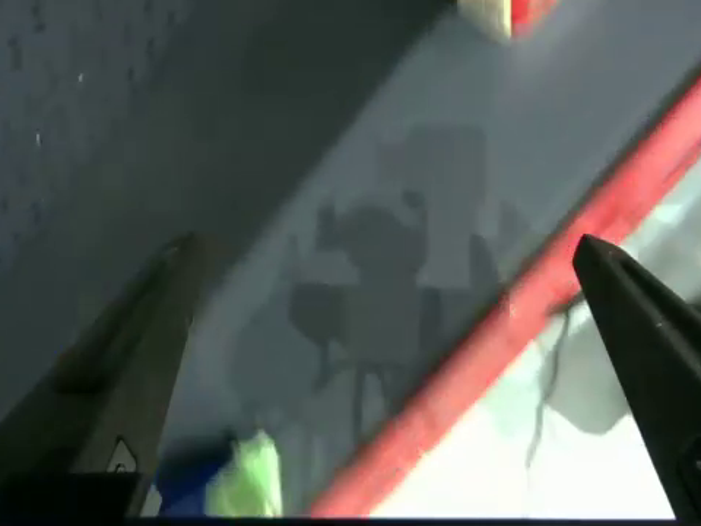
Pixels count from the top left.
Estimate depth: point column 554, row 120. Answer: approx. 26.5 cm
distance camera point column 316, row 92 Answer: approx. 32.6 cm
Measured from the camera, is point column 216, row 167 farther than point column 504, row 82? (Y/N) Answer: Y
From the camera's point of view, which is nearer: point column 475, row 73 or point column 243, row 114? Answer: point column 475, row 73
